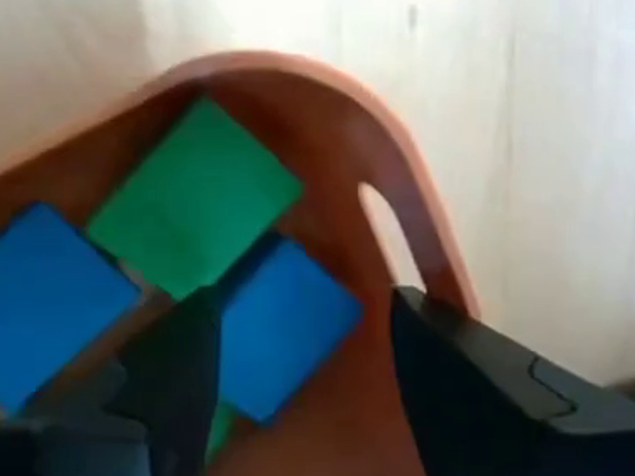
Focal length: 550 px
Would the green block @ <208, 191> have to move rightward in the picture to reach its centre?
Yes.
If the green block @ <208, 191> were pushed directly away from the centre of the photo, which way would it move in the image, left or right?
Left.
